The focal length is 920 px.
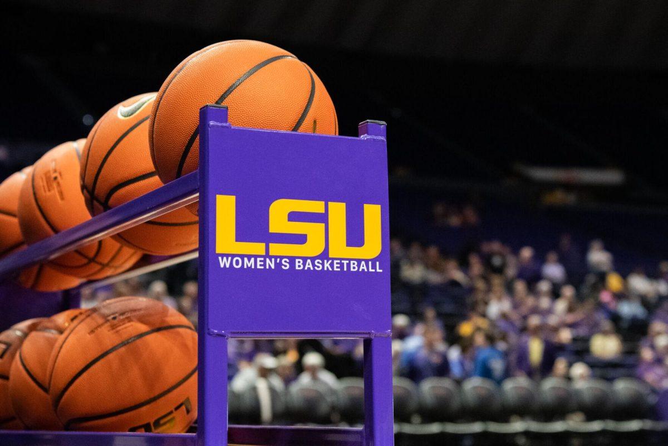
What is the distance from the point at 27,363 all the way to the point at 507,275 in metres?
12.0

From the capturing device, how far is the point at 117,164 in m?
2.63

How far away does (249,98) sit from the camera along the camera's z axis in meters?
2.19

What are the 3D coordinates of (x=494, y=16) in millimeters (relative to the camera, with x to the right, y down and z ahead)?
(2827, -3643, 16250)

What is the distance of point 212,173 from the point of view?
1.87 meters

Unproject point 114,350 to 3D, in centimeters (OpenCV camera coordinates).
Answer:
(-61, 35, 255)

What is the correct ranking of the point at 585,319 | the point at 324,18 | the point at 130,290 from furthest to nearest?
the point at 324,18 > the point at 585,319 > the point at 130,290

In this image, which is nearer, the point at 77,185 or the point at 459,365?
the point at 77,185

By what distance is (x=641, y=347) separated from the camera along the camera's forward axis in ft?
42.5

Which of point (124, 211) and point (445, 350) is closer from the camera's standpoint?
point (124, 211)

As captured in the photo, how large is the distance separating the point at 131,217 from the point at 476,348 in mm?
8873

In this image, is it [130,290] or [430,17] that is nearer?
[130,290]

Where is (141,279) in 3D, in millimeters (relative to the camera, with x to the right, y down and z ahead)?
(-2618, 762, 12523)

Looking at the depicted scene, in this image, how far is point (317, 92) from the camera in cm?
234

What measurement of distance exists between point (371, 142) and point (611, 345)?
1097 cm

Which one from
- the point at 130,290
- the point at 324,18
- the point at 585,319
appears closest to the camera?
the point at 130,290

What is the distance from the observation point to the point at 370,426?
6.30ft

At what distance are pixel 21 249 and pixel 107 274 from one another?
58cm

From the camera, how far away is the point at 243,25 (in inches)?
623

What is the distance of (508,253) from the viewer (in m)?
15.3

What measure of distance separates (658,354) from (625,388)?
1.33m

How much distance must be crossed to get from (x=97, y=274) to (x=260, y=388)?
19.3ft

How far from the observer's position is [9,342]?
3.25 meters
